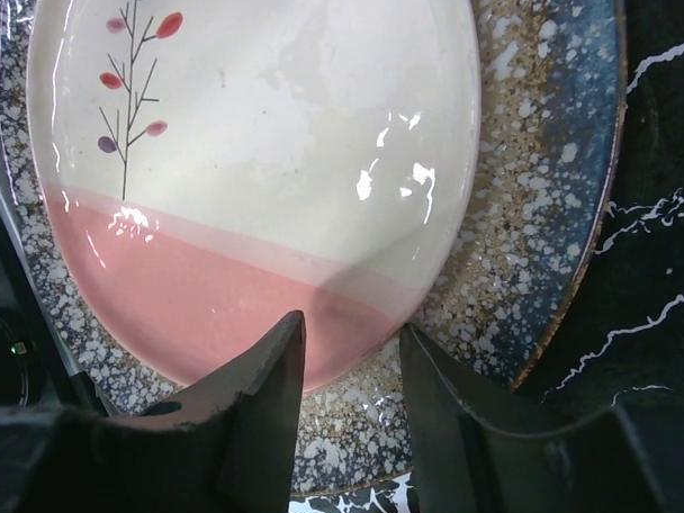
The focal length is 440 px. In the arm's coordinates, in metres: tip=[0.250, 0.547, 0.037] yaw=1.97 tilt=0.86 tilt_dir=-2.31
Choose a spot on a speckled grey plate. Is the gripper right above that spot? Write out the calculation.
Speckled grey plate: pixel (552, 56)
Going straight down, the gripper lands at: (359, 324)
Error right in the image ≈ 0.061 m
Error up in the image ≈ 0.080 m
Image right, in the arm's axes = (cos(yaw), sin(yaw)) = (cos(1.97), sin(1.97)) = (-0.389, 0.921)
Image up, in the arm's axes = (-sin(yaw), cos(yaw)) = (-0.921, -0.389)
Move = error right · image right + error up · image up = 0.061 · (-0.389, 0.921) + 0.080 · (-0.921, -0.389) = (-0.097, 0.025) m
Target = tip + move = (0.250, 0.547) + (-0.097, 0.025) = (0.153, 0.572) m
Distance to move = √((-0.097)² + 0.025²) = 0.100 m
Lined up (within 0.02 m)? 0.100 ≥ 0.02, so no
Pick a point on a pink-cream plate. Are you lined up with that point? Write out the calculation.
Pink-cream plate: pixel (250, 161)
Going straight down, the gripper lands at: (359, 324)
Error right in the image ≈ -0.043 m
Error up in the image ≈ 0.059 m
Image right, in the arm's axes = (cos(yaw), sin(yaw)) = (cos(1.97), sin(1.97)) = (-0.389, 0.921)
Image up, in the arm's axes = (-sin(yaw), cos(yaw)) = (-0.921, -0.389)
Move = error right · image right + error up · image up = -0.043 · (-0.389, 0.921) + 0.059 · (-0.921, -0.389) = (-0.038, -0.063) m
Target = tip + move = (0.250, 0.547) + (-0.038, -0.063) = (0.212, 0.484) m
Distance to move = √((-0.038)² + (-0.063)²) = 0.074 m
Lined up (within 0.02 m)? 0.074 ≥ 0.02, so no
